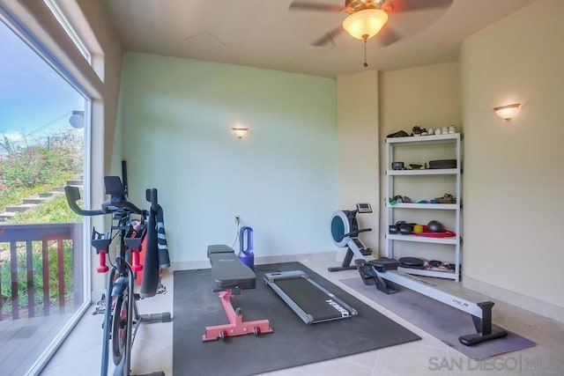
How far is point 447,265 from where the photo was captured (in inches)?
184

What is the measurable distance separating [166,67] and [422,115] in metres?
4.16

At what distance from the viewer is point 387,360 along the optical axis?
7.88ft

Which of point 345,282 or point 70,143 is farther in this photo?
point 345,282

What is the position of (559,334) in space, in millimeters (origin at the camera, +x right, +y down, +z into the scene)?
(2479, 1309, 2805)

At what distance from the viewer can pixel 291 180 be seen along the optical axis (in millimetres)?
5496

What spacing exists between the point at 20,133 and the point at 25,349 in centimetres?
147

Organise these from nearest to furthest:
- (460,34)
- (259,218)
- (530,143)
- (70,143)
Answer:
(70,143) < (530,143) < (460,34) < (259,218)

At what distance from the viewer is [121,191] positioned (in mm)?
2027

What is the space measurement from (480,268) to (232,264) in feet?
10.3

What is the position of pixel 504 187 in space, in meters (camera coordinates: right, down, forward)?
(2.60, -0.01, 3.67)

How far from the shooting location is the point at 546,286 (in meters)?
3.22

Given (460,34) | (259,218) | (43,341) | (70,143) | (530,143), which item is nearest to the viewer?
(43,341)

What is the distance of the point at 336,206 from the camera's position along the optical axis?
18.8 feet

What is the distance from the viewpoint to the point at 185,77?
16.2 feet

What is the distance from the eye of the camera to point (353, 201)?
5480 mm

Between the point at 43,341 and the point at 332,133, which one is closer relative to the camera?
the point at 43,341

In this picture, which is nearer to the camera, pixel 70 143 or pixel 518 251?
pixel 70 143

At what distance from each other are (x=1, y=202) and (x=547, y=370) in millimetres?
3715

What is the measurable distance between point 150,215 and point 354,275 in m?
3.32

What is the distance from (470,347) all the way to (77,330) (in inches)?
134

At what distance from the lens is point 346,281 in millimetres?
4383

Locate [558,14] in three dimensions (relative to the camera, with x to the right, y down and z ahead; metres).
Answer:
(2.74, -1.72, 3.11)
